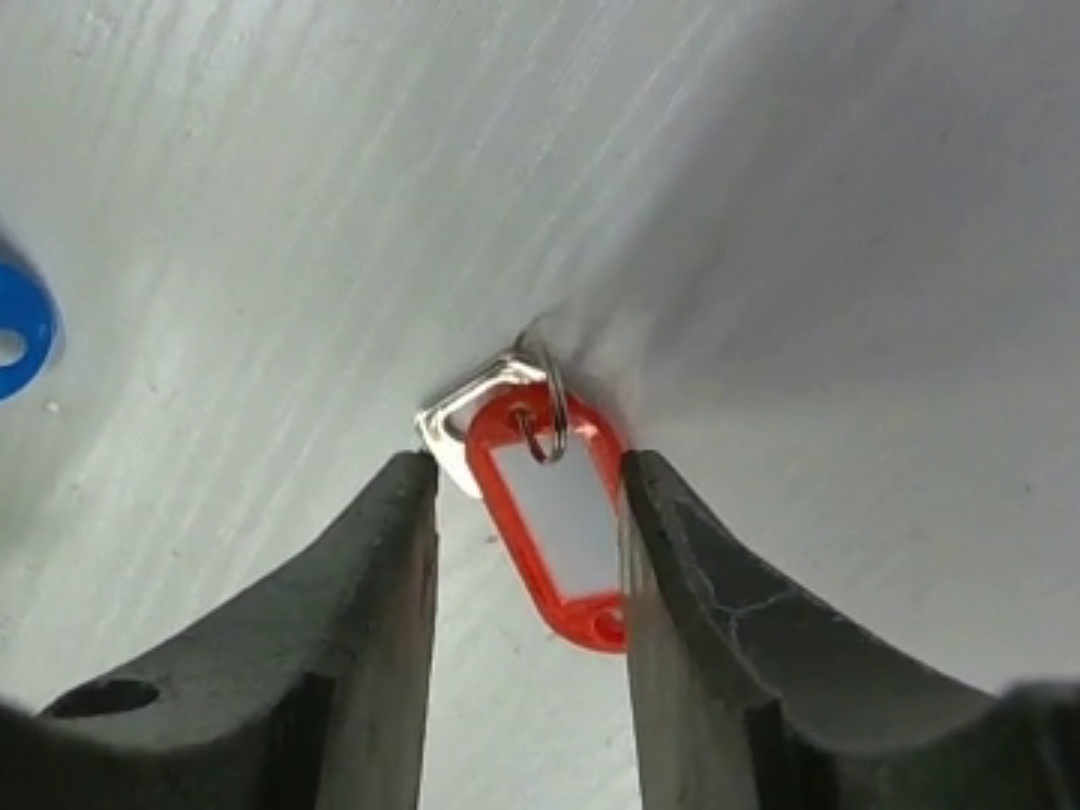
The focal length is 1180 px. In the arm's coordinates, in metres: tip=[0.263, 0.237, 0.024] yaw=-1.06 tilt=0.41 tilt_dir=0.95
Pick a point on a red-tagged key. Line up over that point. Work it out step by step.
Red-tagged key: pixel (553, 514)
Where the gripper would land: (544, 418)
Gap right in the image: about 0.001 m
Gap up in the image: about -0.017 m
Image right, in the arm's axes = (cos(yaw), sin(yaw)) = (cos(-1.06), sin(-1.06)) = (0.489, -0.872)
Image up, in the arm's axes = (-sin(yaw), cos(yaw)) = (0.872, 0.489)
Move = gap right * image right + gap up * image up = 0.001 * (0.489, -0.872) + (-0.017) * (0.872, 0.489) = (-0.014, -0.009) m
Goal = tip + move = (0.263, 0.237) + (-0.014, -0.009) = (0.249, 0.228) m
Distance to move = sqrt((-0.014)^2 + (-0.009)^2) = 0.017 m
Lined up before the move (within 0.02 m)? 0.017 < 0.02, so yes
